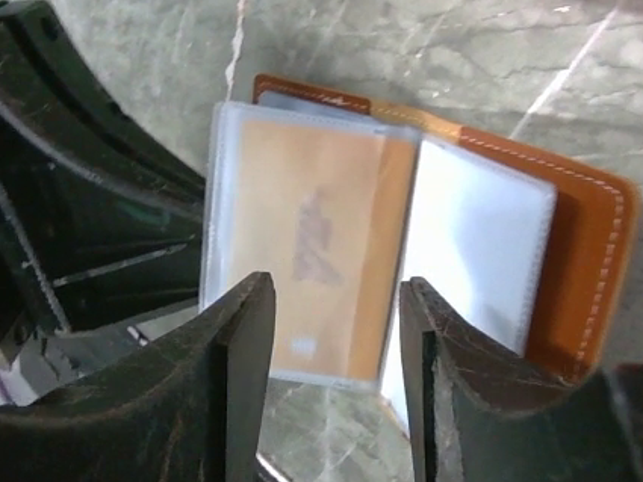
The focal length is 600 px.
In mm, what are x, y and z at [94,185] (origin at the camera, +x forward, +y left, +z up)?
(187, 70, 17)

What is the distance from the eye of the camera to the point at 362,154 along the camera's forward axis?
0.562 feet

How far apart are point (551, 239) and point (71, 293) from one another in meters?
0.149

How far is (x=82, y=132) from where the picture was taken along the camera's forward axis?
17.9 centimetres

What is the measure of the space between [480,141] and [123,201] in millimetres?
111

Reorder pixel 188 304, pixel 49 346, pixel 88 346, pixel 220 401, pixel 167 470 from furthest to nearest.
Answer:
pixel 49 346 > pixel 88 346 > pixel 188 304 > pixel 220 401 > pixel 167 470

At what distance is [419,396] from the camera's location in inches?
3.98

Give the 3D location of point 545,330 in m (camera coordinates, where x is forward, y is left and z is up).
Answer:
(0.147, -0.056, -0.022)

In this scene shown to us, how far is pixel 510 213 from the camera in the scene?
0.142 meters

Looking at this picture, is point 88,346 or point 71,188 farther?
point 88,346

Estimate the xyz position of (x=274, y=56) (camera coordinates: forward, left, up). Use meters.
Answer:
(0.227, 0.018, 0.071)

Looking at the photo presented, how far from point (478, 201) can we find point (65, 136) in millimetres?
117

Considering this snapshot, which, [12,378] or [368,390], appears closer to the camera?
[368,390]

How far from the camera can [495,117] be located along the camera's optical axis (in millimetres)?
169

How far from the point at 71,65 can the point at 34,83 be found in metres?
0.023

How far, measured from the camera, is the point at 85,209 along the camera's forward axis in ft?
0.630

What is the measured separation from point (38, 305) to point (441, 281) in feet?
0.418

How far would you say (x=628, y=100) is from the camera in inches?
5.62

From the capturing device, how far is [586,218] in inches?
5.30

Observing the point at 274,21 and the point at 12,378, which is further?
the point at 12,378

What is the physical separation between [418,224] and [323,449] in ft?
0.392

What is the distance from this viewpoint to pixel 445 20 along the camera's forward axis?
17.4cm

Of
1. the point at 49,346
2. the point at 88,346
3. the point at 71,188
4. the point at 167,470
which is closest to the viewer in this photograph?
the point at 167,470
